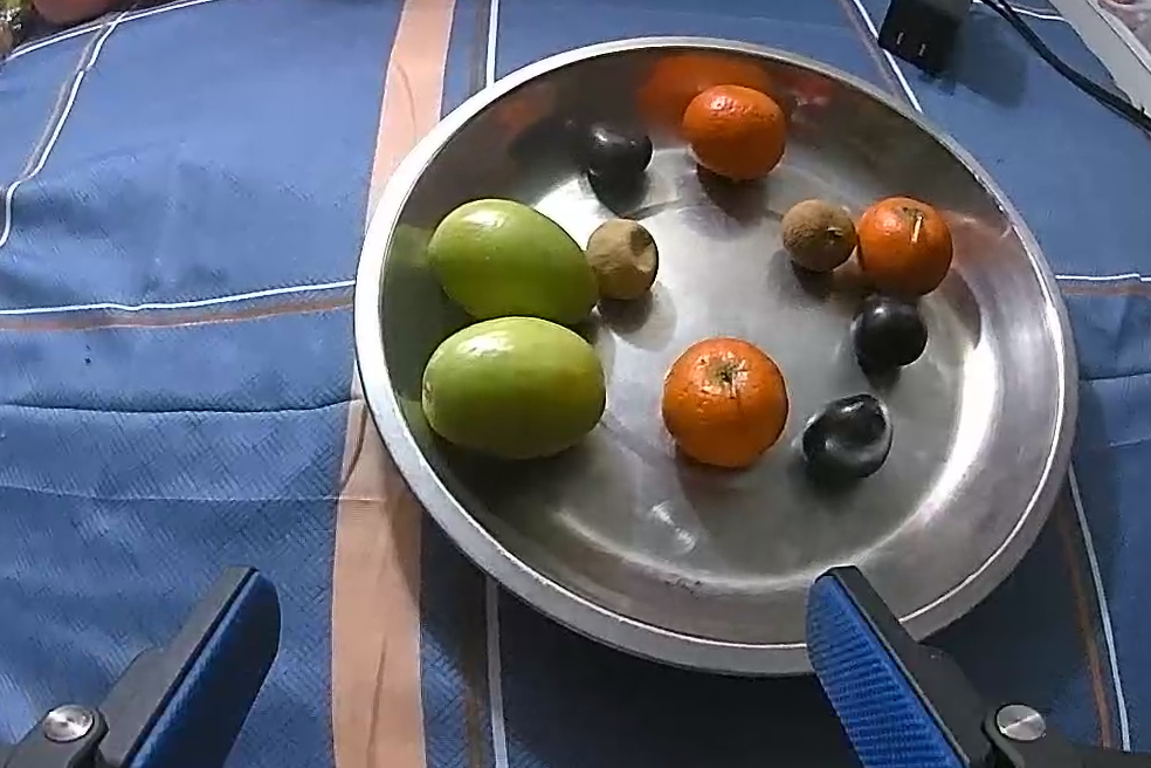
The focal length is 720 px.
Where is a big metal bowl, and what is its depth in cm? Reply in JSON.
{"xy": [654, 554], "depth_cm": 19.8}
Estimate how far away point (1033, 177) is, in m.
0.272
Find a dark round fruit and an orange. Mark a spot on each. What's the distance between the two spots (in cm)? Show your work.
Dark round fruit: at (848, 438), depth ≈ 19.3 cm
Orange: at (725, 390), depth ≈ 19.1 cm
Offset across the image ≈ 4.1 cm
Depth offset = 19.3 - 19.1 = 0.2 cm
Distance = √(offset across the image² + depth offset²) = √(4.1² + 0.2²) = 4.1 cm
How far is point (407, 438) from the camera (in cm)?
18.4
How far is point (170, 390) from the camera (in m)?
0.229
